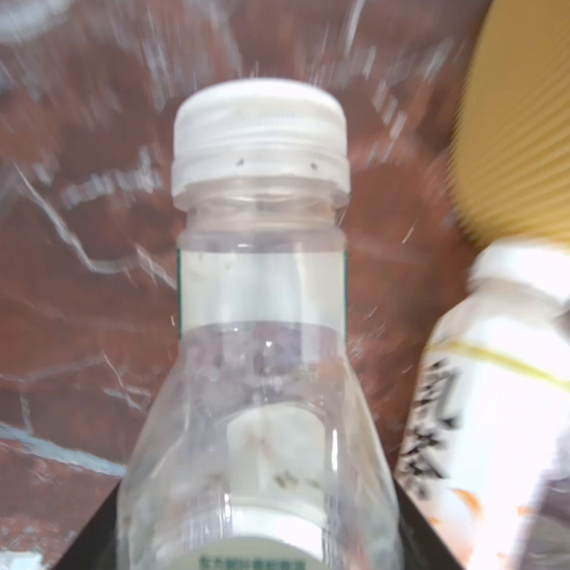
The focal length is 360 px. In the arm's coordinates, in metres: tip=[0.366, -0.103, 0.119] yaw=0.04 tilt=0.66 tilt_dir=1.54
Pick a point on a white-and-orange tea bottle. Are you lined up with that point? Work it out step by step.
White-and-orange tea bottle: at (499, 388)
Where the gripper would land if lowered vertically: (255, 483)
Error right in the picture ≈ 0.102 m
Error up in the picture ≈ 0.017 m
Picture right, in the arm's axes = (cos(yaw), sin(yaw)) = (cos(0.04), sin(0.04)) = (0.999, 0.040)
Picture up, in the arm's axes = (-sin(yaw), cos(yaw)) = (-0.040, 0.999)
Move = error right × picture right + error up × picture up = 0.102 × (0.999, 0.040) + 0.017 × (-0.040, 0.999) = (0.101, 0.021) m
Goal = tip + move = (0.366, -0.103) + (0.101, 0.021) = (0.467, -0.082) m
Length of the move = √(0.101² + 0.021²) = 0.103 m
Lined up (within 0.02 m)? 0.103 ≥ 0.02, so no
